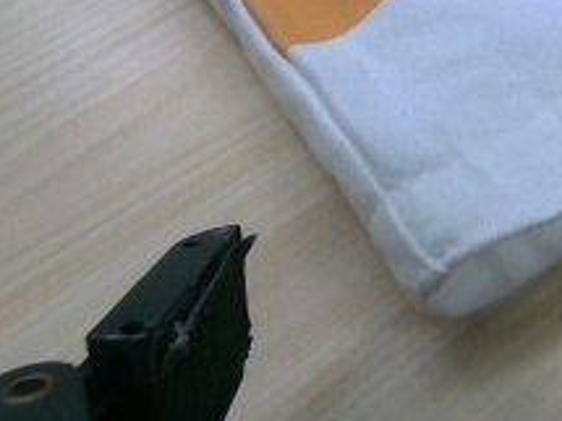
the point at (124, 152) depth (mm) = 180
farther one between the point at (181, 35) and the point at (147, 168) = point at (181, 35)
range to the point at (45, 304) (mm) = 160
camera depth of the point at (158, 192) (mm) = 169
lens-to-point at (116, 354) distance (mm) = 69
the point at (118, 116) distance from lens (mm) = 189
